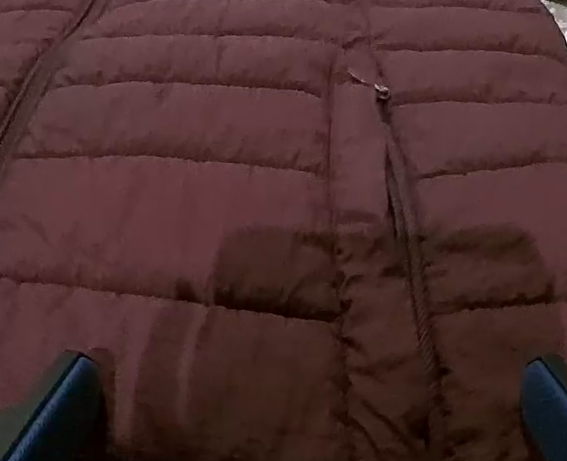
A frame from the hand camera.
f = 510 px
### Let me know how far beyond the zipped pocket seen at (406, 217) point (207, 125) sits along the viewing direction. Give it in cm. Answer in a sentence.
Behind the zipped pocket seen at (406, 217), at a greater camera distance, sits point (207, 125), by 2.6 cm.

### Based on this photo, what's the distance between the zipped pocket seen at (406, 217) and point (369, 295) (cm)? Answer in a sentence.
Between the zipped pocket seen at (406, 217) and point (369, 295), the distance is 3.0 cm.

### Looking at this photo, what's the depth of point (538, 178) (cm)? Answer in a sentence.
The picture puts point (538, 178) at a depth of 15.8 cm.

### Work out whether point (369, 295) or point (12, 135) is the more distant one. Answer in a sentence.
As for point (369, 295) and point (12, 135), the farther away is point (12, 135).

### Compute the norm of the vector from point (274, 41) to point (207, 125). Give it in cm. Answer in a sentence.
Measured in 3D, the distance from point (274, 41) to point (207, 125) is 5.8 cm.

### Estimate the camera's range to point (405, 301). Give it in cm. Answer in a sentence.
Along the camera's viewing axis, point (405, 301) is 13.5 cm out.

### dist point (120, 214) to point (405, 301) (cm)? Answer in a sentence.
The 3D distance between point (120, 214) and point (405, 301) comes to 9.0 cm.

